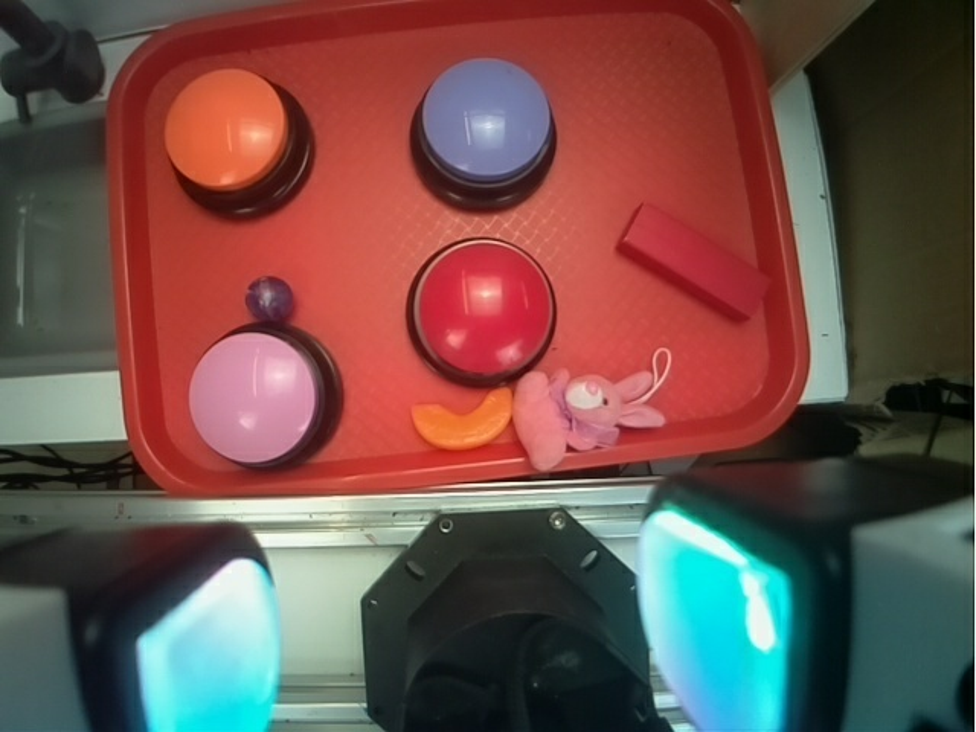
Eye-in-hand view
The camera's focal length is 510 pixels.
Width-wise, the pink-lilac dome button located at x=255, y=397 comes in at 7.9cm.
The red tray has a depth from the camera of 29.7cm.
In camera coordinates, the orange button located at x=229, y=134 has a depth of 26.1cm.
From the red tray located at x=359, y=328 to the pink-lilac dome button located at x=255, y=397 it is 7.1cm.
